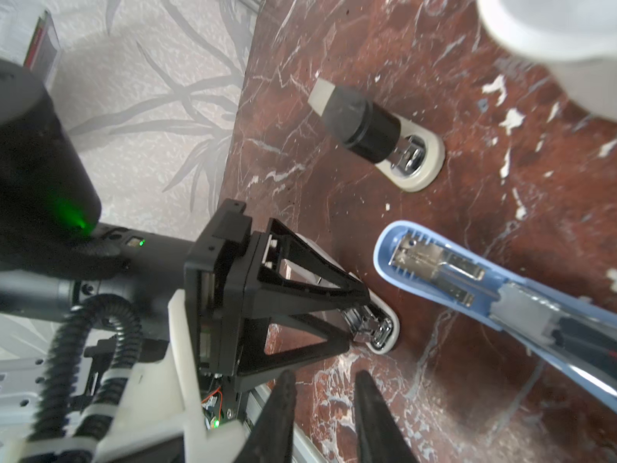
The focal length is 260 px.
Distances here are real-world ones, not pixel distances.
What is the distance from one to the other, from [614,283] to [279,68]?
480 mm

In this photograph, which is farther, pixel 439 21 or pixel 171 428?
pixel 439 21

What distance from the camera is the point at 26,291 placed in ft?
0.442

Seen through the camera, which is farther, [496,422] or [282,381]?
[496,422]

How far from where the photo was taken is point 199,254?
0.397 ft

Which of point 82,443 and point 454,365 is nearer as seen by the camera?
point 82,443

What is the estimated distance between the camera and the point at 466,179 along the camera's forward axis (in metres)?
0.143

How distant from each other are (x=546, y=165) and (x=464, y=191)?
0.119ft

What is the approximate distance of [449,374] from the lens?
130 mm

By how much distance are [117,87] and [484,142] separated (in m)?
0.713

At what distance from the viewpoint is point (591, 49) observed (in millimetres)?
57

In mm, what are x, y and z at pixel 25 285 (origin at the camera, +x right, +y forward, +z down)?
(-138, 134, 25)

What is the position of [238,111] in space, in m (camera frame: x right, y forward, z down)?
(-0.166, 0.631, -0.265)

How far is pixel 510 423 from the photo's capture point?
106mm

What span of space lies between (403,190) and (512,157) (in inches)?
2.55

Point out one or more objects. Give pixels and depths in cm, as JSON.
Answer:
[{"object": "light blue plastic stapler", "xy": [481, 288], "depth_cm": 10.9}]

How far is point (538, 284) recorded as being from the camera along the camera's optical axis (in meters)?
0.102

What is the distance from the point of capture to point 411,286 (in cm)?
11.5
